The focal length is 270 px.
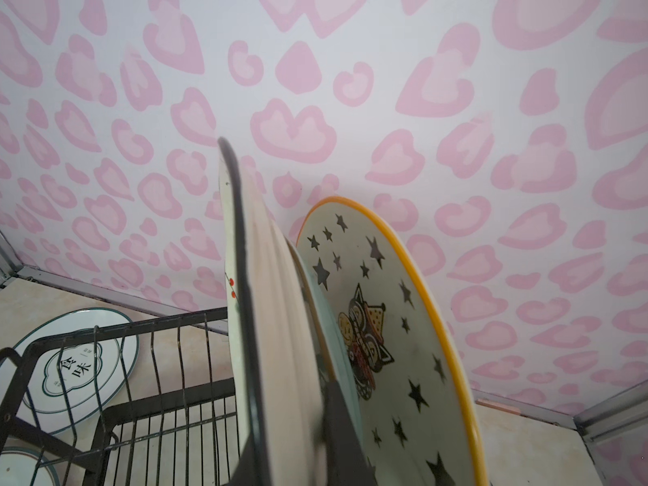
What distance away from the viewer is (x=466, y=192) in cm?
33.1

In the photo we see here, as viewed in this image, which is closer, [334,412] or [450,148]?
[334,412]

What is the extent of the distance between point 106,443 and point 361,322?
1.288ft

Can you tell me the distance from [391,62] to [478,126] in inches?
4.21

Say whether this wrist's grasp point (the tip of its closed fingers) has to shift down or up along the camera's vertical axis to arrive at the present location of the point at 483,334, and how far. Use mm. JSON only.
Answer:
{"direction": "down", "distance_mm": 87}

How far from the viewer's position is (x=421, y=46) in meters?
0.260

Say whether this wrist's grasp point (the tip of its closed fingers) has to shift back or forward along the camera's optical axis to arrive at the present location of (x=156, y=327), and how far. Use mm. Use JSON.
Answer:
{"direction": "forward", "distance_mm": 154}

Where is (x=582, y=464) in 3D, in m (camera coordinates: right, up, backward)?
(0.415, -0.335, -0.477)

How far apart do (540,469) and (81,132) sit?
834 millimetres

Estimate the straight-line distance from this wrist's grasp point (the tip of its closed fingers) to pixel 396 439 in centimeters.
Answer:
10.2

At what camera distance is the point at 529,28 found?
246 mm

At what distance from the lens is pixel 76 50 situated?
0.949ft

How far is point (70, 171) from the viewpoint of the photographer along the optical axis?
38.5cm

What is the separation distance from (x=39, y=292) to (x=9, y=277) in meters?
0.126

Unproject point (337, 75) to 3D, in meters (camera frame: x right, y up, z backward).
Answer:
(0.012, 0.159, -0.280)

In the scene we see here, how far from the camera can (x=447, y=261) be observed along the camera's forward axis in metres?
0.390

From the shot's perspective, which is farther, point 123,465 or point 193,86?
point 123,465

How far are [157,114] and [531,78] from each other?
398 mm

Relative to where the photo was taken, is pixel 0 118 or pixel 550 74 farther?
pixel 0 118

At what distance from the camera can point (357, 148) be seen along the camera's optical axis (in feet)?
1.044

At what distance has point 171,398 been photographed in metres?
0.364

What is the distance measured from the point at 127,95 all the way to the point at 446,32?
35.4cm

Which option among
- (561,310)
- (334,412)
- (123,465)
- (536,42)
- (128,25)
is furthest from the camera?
(561,310)

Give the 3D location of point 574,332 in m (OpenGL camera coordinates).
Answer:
(0.360, -0.121, -0.428)

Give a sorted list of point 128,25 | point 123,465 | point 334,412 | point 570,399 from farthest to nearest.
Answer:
point 570,399 > point 123,465 > point 128,25 > point 334,412

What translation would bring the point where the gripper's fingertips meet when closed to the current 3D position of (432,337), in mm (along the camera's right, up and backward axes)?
(53, 16, -19)

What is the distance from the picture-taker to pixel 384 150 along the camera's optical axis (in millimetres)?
316
